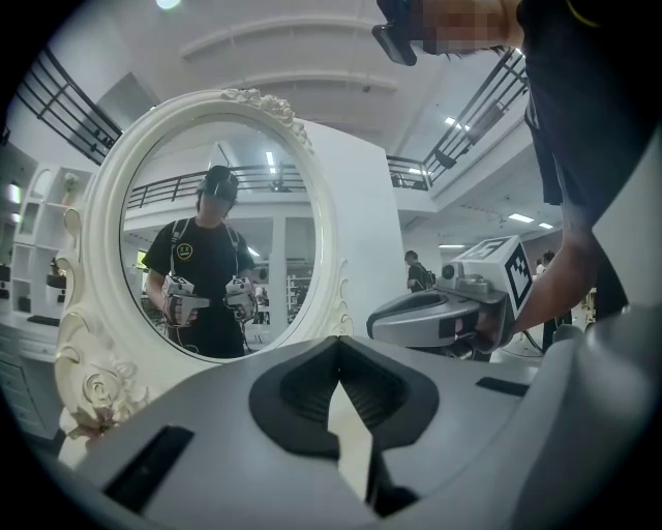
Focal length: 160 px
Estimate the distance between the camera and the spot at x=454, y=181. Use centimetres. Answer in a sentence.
That's 230.6cm.

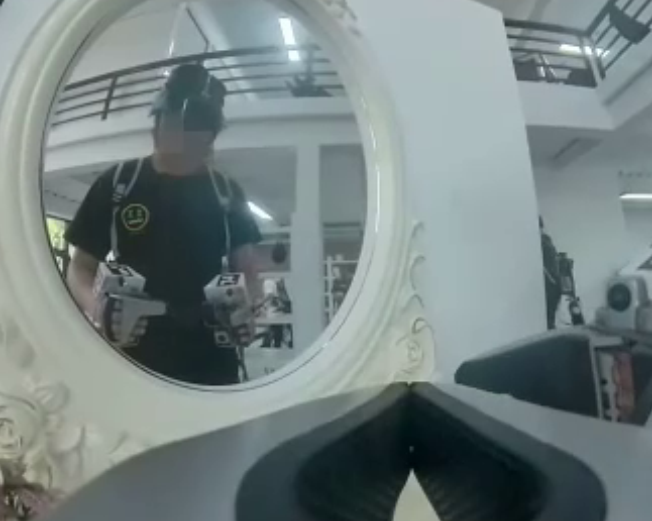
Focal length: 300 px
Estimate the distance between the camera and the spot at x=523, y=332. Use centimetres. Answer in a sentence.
That's 75.0cm.

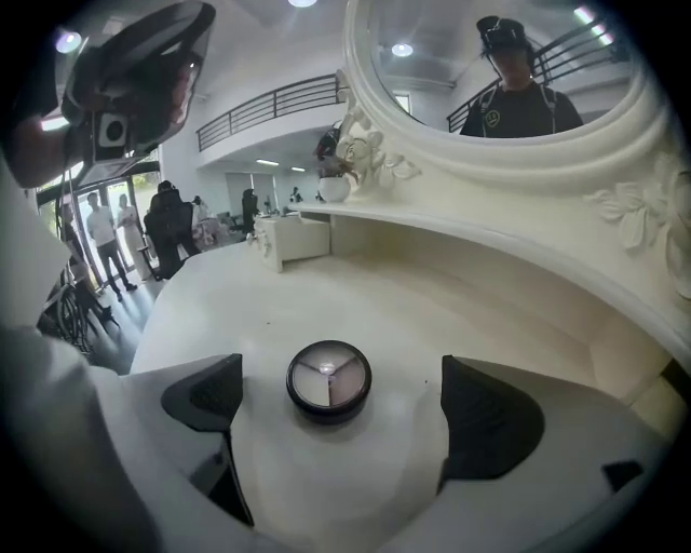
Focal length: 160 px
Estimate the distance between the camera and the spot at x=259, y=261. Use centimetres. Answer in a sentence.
That's 28.0cm.

